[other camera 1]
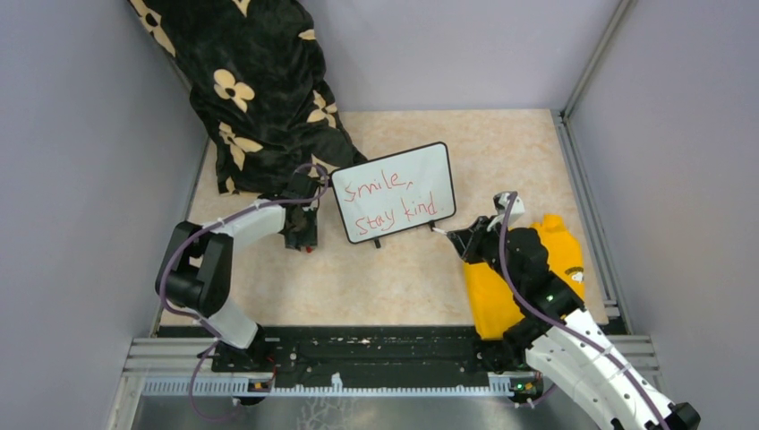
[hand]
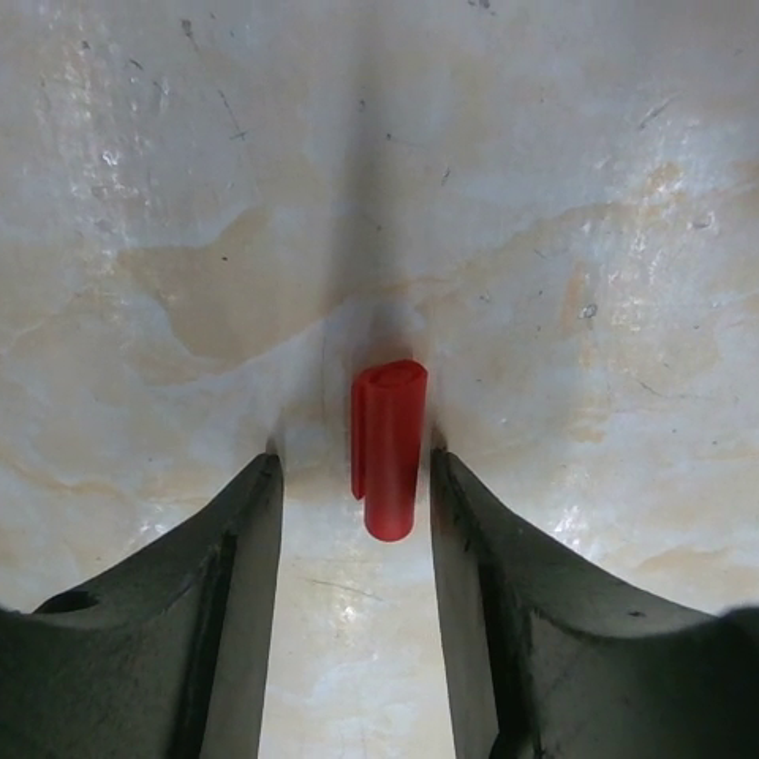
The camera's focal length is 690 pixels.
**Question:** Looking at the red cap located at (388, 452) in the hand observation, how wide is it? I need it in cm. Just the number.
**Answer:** 1.4

